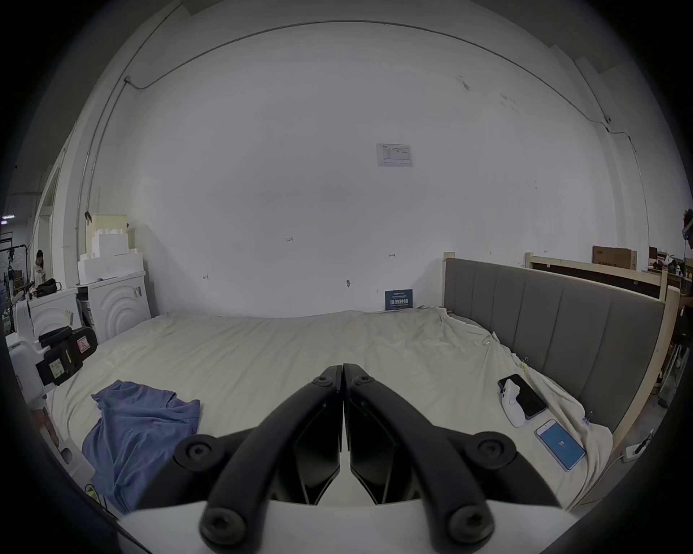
Operator: Which lies at a shorter distance from the camera: the surface at 483,422 or the surface at 232,184? Tell me briefly.
Robot: The surface at 483,422, by the look of it.
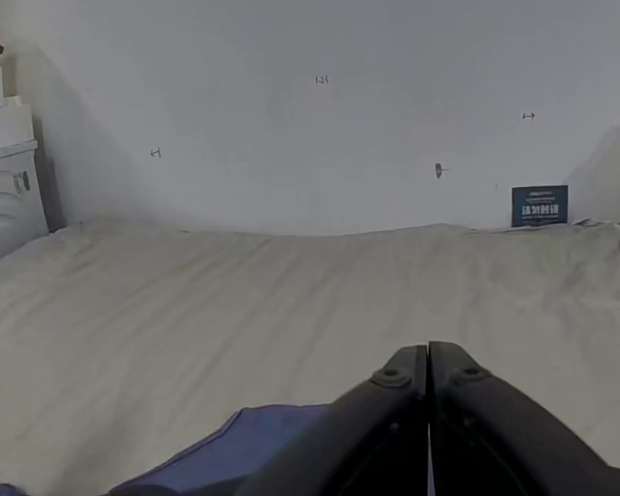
Operator: Which lies at a shorter distance from the camera: the surface at 116,243 or the surface at 384,401? Tell me briefly.
Robot: The surface at 384,401, by the look of it.
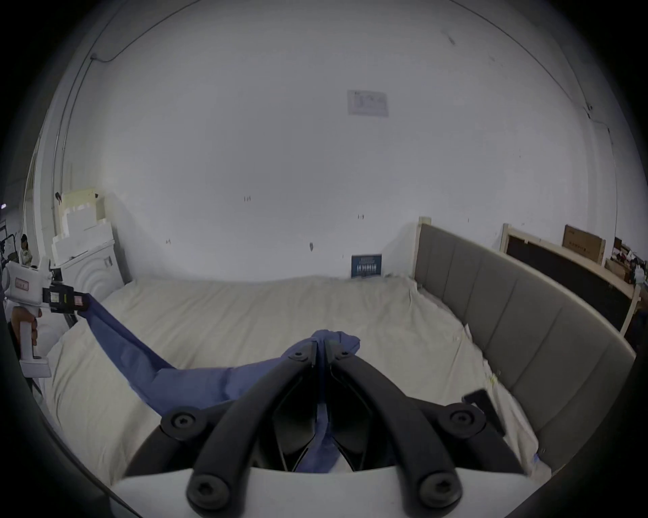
Operator: Which lies at a shorter distance from the camera: the surface at 264,322 or the surface at 433,375? Tell me briefly.
Robot: The surface at 433,375, by the look of it.
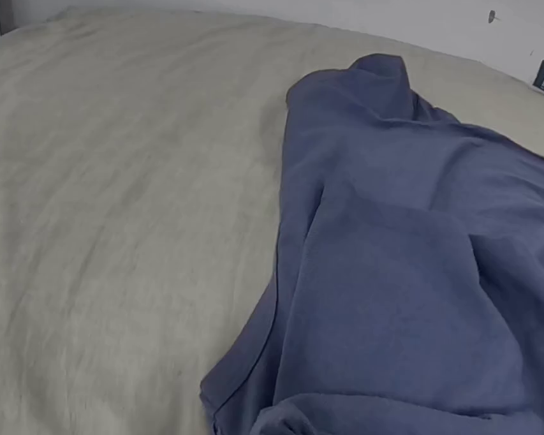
Operator: Which lies at a shorter distance from the camera: the surface at 199,206 or the surface at 273,173? Tell me briefly.
Robot: The surface at 199,206, by the look of it.
